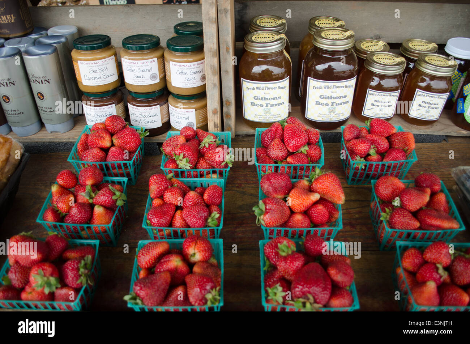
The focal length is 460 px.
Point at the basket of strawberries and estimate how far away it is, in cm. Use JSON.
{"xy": [178, 276], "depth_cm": 57.7}
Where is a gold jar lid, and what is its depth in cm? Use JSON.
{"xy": [385, 63], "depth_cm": 77.4}
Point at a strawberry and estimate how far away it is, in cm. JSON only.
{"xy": [271, 212], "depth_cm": 62.2}
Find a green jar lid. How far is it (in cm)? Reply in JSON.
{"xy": [92, 42], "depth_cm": 75.4}
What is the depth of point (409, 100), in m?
0.833
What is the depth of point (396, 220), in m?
0.634
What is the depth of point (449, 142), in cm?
86.8
